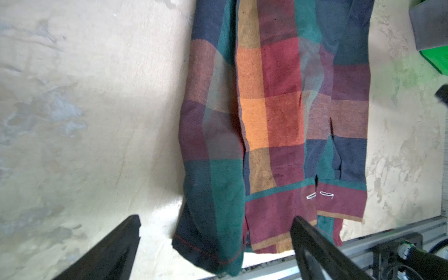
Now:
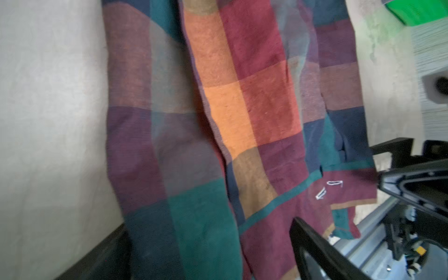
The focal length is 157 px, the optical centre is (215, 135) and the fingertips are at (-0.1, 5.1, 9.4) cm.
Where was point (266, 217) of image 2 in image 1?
[265, 198]
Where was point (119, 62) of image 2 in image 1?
[196, 75]
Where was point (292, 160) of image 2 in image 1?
[293, 164]
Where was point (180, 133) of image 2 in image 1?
[219, 124]
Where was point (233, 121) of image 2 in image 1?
[255, 125]
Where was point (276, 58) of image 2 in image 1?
[294, 88]
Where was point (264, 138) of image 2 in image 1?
[275, 142]
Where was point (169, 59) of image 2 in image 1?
[221, 75]
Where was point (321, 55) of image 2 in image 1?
[337, 90]
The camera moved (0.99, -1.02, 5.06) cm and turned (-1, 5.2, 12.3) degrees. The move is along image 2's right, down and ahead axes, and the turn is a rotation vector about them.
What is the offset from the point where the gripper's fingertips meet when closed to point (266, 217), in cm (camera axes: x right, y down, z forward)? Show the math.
In image 1: (265, 198)
Lens distortion: small
Without the rotation = (265, 198) rotated by (1, -5.2, -12.3) degrees = (261, 183)
Shift in y = 183 − 217 = -34 px
Pixels from centre = 183 − 135 = 48 px
Depth = (focal length × move down − pixels from centre × move ahead) ÷ shift = (157 × (-1.02) − 48 × 5.06) ÷ (-34) = (-160.14 − 242.88) ÷ (-34) = -403.02 ÷ (-34) = 11.9 cm
Right of the camera ≈ 4.0 cm
Down from the camera ≈ 5.9 cm
From the fingertips = (right, down, depth) − fingertips = (4.0, 5.9, 11.9) − (-0.1, 5.1, 9.4) = (4.1, 0.8, 2.5) cm
Would the fingertips close on that exact spot? no
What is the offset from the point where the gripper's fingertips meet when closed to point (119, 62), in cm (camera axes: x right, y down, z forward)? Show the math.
In image 1: (196, 75)
Lens distortion: small
Without the rotation = (196, 75) rotated by (1, -5.2, -12.3) degrees = (168, 78)
Shift in x = 168 − 119 = 49 px
Pixels from centre = 168 − 215 = -47 px
Depth = (focal length × move right − pixels from centre × move ahead) ÷ shift = (157 × 0.99 − (-47) × 5.06) ÷ 49 = (155.43 − (-237.82)) ÷ 49 = 393.25 ÷ 49 = 8.0 cm
Right of the camera ≈ -4.9 cm
Down from the camera ≈ -3.5 cm
From the fingertips = (right, down, depth) − fingertips = (-4.9, -3.5, 8.0) − (-0.1, 5.1, 9.4) = (-4.8, -8.6, -1.4) cm
Would the fingertips close on that exact spot? no
